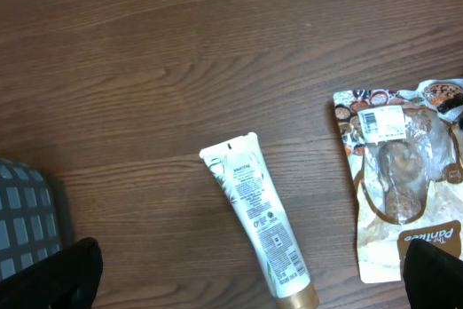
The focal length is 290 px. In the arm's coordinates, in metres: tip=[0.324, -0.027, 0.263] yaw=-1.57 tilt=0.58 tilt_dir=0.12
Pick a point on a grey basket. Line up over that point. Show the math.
Grey basket: at (13, 232)
Where the gripper would land: (264, 206)
Error right in the image ≈ -0.242 m
Error up in the image ≈ -0.024 m
Image right, in the arm's axes = (cos(yaw), sin(yaw)) = (cos(-1.57), sin(-1.57)) = (0.001, -1.000)
Image up, in the arm's axes = (-sin(yaw), cos(yaw)) = (1.000, 0.001)
Move = error right · image right + error up · image up = -0.242 · (0.001, -1.000) + (-0.024) · (1.000, 0.001) = (-0.024, 0.242) m
Goal = tip + move = (0.324, -0.027) + (-0.024, 0.242) = (0.300, 0.215) m
Length of the move = √((-0.024)² + 0.242²) = 0.243 m
Lined up before moving (within 0.02 m)? 0.243 ≥ 0.02, so no
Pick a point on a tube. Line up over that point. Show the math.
Tube: at (234, 160)
Where the gripper would land: (264, 206)
Error right in the image ≈ -0.037 m
Error up in the image ≈ 0.054 m
Image right, in the arm's axes = (cos(yaw), sin(yaw)) = (cos(-1.57), sin(-1.57)) = (0.001, -1.000)
Image up, in the arm's axes = (-sin(yaw), cos(yaw)) = (1.000, 0.001)
Move = error right · image right + error up · image up = -0.037 · (0.001, -1.000) + 0.054 · (1.000, 0.001) = (0.054, 0.037) m
Goal = tip + move = (0.324, -0.027) + (0.054, 0.037) = (0.378, 0.010) m
Length of the move = √(0.054² + 0.037²) = 0.065 m
Lined up before moving (within 0.02 m)? 0.065 ≥ 0.02, so no
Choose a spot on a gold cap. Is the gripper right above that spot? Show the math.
Gold cap: at (299, 298)
Where the gripper would land: (264, 206)
Error right in the image ≈ 0.038 m
Error up in the image ≈ -0.097 m
Image right, in the arm's axes = (cos(yaw), sin(yaw)) = (cos(-1.57), sin(-1.57)) = (0.001, -1.000)
Image up, in the arm's axes = (-sin(yaw), cos(yaw)) = (1.000, 0.001)
Move = error right · image right + error up · image up = 0.038 · (0.001, -1.000) + (-0.097) · (1.000, 0.001) = (-0.097, -0.038) m
Goal = tip + move = (0.324, -0.027) + (-0.097, -0.038) = (0.227, -0.065) m
Length of the move = √((-0.097)² + (-0.038)²) = 0.104 m
Lined up (within 0.02 m)? 0.104 ≥ 0.02, so no
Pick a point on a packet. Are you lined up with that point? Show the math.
Packet: at (421, 199)
Where the gripper would land: (264, 206)
Error right in the image ≈ 0.179 m
Error up in the image ≈ 0.011 m
Image right, in the arm's axes = (cos(yaw), sin(yaw)) = (cos(-1.57), sin(-1.57)) = (0.001, -1.000)
Image up, in the arm's axes = (-sin(yaw), cos(yaw)) = (1.000, 0.001)
Move = error right · image right + error up · image up = 0.179 · (0.001, -1.000) + 0.011 · (1.000, 0.001) = (0.011, -0.179) m
Goal = tip + move = (0.324, -0.027) + (0.011, -0.179) = (0.335, -0.206) m
Length of the move = √(0.011² + (-0.179)²) = 0.179 m
Lined up (within 0.02 m)? 0.179 ≥ 0.02, so no
